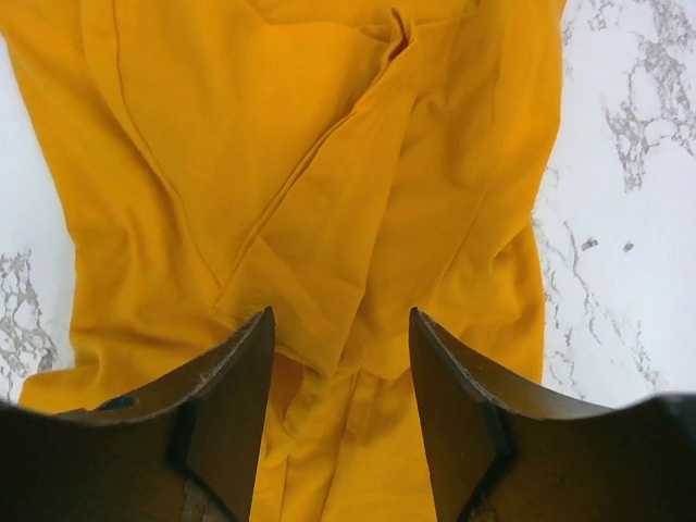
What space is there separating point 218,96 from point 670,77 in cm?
26.5

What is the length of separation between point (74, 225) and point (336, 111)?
0.398 feet

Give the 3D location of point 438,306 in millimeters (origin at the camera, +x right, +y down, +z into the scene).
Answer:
(42, 20, 191)

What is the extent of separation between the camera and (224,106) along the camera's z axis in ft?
0.531

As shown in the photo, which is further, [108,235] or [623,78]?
[623,78]

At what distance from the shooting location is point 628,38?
24.8cm

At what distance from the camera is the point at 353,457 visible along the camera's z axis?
0.612 ft

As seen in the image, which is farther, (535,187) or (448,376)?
(535,187)

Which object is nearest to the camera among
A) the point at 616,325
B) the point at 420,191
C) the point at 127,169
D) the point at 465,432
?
the point at 465,432

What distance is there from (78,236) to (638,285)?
28.8 cm

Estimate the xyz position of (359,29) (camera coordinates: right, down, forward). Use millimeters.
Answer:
(6, -107, 194)

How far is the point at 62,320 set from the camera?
0.591ft

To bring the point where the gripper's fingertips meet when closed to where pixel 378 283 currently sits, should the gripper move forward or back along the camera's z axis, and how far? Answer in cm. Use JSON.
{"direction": "forward", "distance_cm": 4.3}

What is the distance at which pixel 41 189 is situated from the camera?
181 millimetres

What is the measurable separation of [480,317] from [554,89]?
0.120 m

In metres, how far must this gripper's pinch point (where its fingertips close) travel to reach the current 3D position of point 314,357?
0.025

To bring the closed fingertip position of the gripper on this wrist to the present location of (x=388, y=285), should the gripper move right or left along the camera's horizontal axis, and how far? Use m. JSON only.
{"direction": "right", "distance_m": 0.021}

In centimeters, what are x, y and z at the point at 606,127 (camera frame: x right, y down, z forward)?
(15.0, -7.7, 24.2)

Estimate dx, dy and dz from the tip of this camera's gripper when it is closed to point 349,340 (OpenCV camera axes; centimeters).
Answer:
(0.3, 1.3, 3.2)

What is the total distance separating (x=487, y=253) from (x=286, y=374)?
0.103 metres

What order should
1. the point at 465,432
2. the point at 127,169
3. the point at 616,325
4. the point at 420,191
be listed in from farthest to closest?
the point at 616,325, the point at 420,191, the point at 127,169, the point at 465,432

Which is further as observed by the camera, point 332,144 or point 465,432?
point 332,144

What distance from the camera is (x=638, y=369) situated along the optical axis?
0.781 feet

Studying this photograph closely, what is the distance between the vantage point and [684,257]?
0.249 meters

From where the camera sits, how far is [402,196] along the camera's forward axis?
0.668ft

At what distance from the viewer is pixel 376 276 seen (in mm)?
193

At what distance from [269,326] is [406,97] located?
0.125 metres
